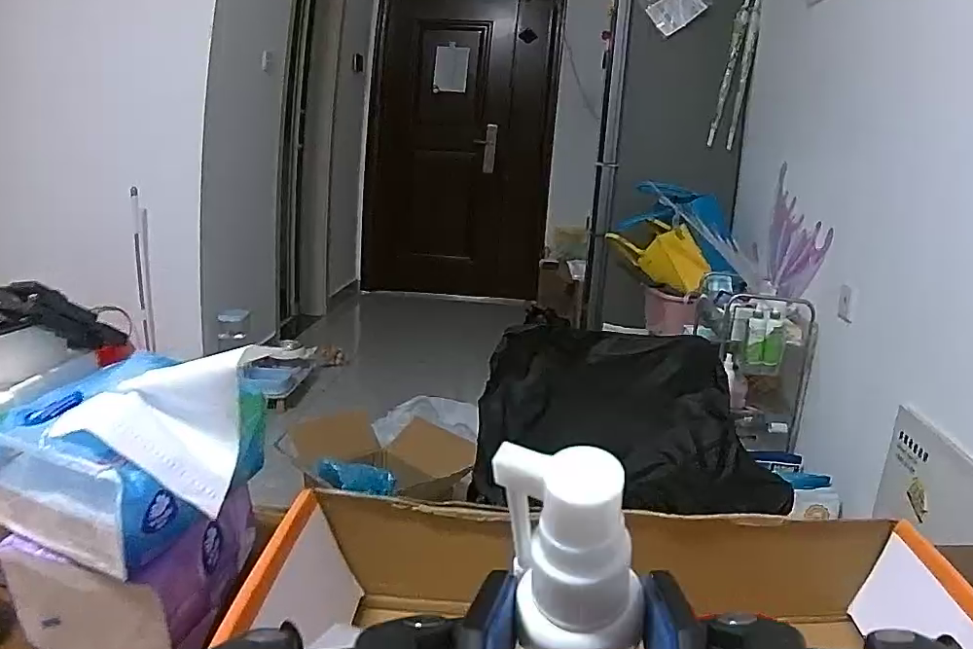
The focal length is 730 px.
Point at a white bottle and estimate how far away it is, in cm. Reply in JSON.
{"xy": [577, 596], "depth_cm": 12.2}
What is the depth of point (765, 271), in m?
2.34
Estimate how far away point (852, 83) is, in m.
1.67
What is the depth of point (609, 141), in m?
2.67
